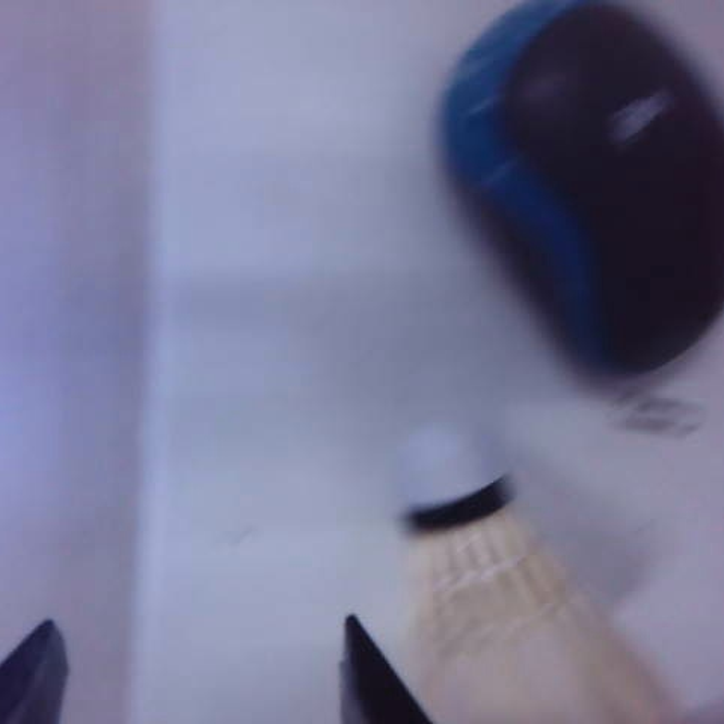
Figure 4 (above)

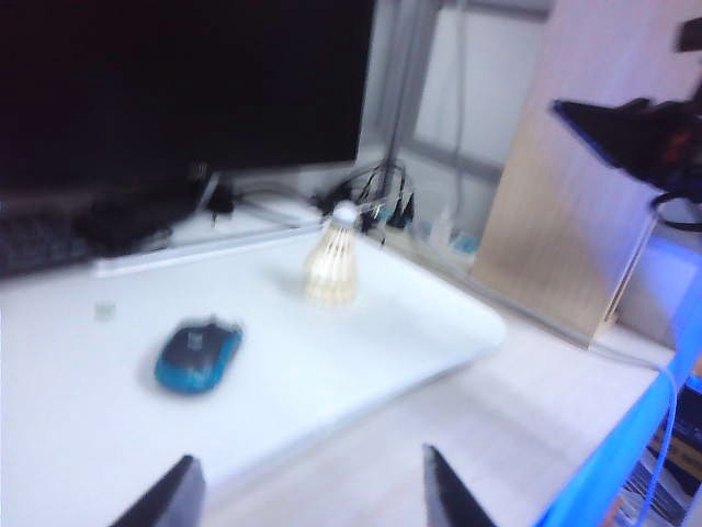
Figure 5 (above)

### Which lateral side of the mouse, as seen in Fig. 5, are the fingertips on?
right

